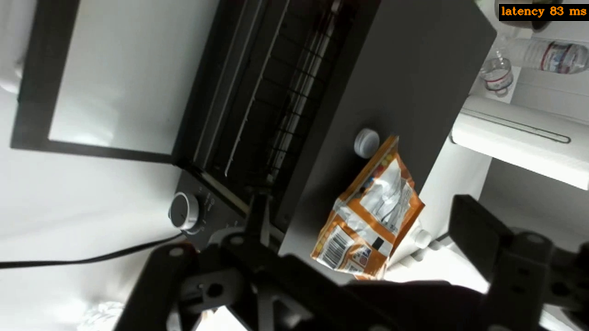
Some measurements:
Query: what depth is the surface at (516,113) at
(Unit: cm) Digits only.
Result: 69.0
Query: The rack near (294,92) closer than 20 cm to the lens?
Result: No
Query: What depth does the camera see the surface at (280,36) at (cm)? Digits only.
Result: 38.0
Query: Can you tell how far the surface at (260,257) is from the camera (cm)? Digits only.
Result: 10.4
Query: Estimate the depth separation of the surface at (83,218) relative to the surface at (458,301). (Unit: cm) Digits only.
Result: 27.2
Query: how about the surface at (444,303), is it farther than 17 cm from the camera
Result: No
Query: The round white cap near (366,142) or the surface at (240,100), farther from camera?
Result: surface at (240,100)
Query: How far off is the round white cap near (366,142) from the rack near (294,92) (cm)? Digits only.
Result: 12.5
